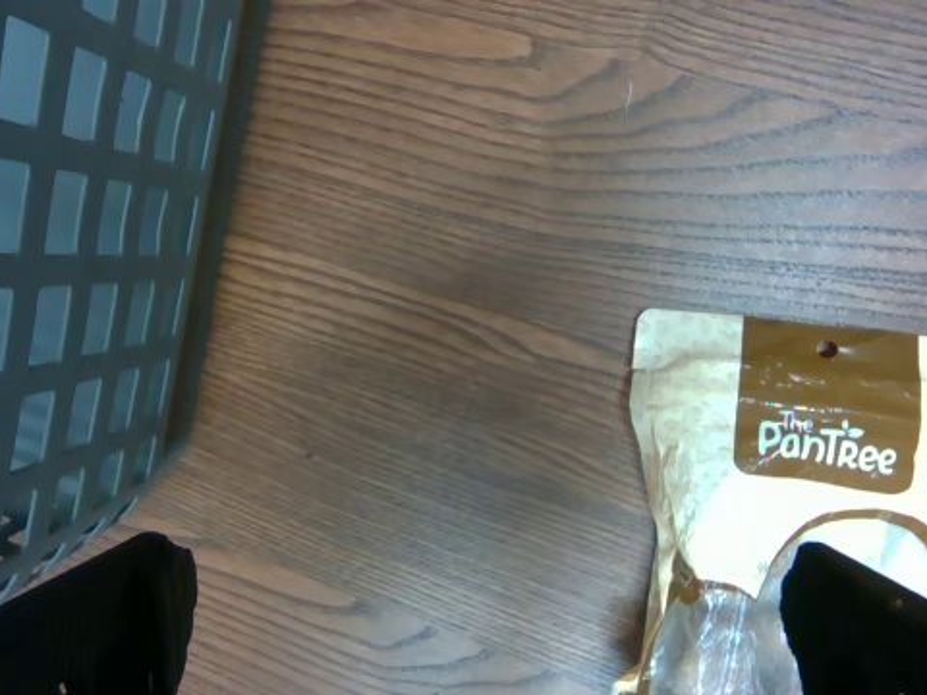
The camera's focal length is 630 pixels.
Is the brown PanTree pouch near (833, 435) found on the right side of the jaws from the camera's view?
Yes.
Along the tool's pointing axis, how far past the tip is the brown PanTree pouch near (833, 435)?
Approx. 136 mm.
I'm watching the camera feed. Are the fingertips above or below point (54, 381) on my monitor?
Below.
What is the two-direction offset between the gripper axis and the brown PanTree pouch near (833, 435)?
Right: 139 mm; down: 67 mm.
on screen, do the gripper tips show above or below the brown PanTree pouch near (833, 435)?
Below.
